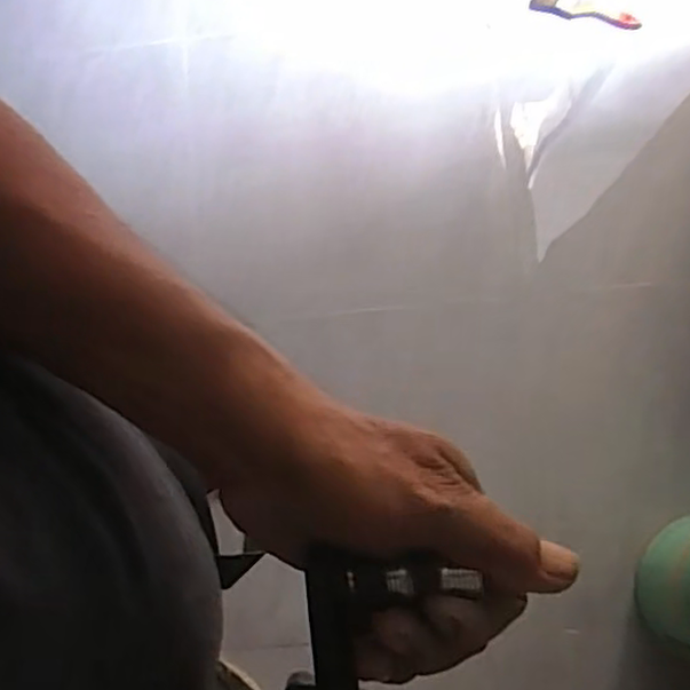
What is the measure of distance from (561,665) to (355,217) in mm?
893

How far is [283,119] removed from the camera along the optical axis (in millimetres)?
1502

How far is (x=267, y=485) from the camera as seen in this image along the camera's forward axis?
285 millimetres

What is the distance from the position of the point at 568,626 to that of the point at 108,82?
1.339 metres

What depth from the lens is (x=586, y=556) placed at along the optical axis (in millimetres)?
1254

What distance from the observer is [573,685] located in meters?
1.242

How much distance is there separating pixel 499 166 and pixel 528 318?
0.288 meters

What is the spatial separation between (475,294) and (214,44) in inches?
28.31

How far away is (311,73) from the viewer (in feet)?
4.876

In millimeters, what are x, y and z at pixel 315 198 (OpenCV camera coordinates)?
(-72, -287, 1510)

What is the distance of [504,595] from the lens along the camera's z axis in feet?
0.973

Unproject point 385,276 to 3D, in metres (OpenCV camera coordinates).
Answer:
(0.066, -0.129, 1.491)

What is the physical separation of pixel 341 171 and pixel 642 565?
0.896 m

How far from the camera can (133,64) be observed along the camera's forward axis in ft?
4.897

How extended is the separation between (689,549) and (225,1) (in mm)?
1289

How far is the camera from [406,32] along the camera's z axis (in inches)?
59.35

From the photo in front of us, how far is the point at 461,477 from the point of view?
0.942ft

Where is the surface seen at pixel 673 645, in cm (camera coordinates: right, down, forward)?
(51.5, 48.9, 122.7)
